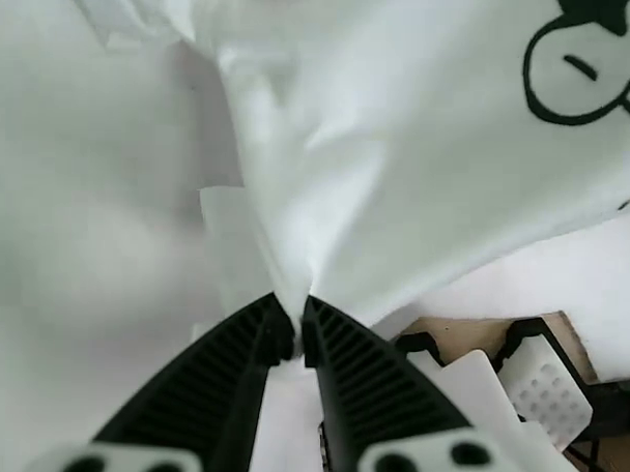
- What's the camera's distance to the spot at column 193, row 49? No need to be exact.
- about 15 centimetres
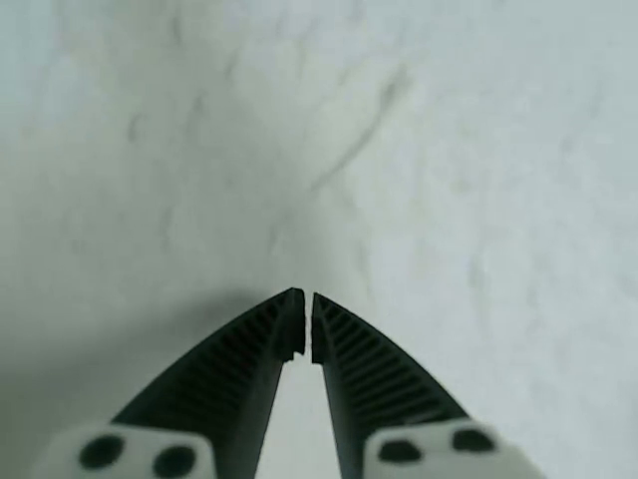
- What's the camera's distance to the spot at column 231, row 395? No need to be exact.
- about 9 centimetres
